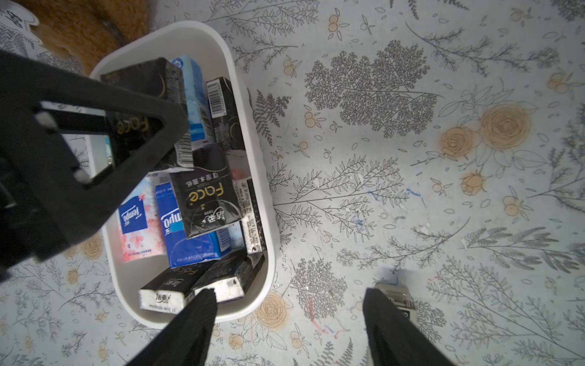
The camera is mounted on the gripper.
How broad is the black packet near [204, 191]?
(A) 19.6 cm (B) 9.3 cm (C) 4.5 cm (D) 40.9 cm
(C)
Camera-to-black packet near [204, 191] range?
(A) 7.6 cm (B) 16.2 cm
(B)
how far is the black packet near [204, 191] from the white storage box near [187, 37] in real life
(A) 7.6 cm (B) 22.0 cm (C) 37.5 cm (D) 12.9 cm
(D)
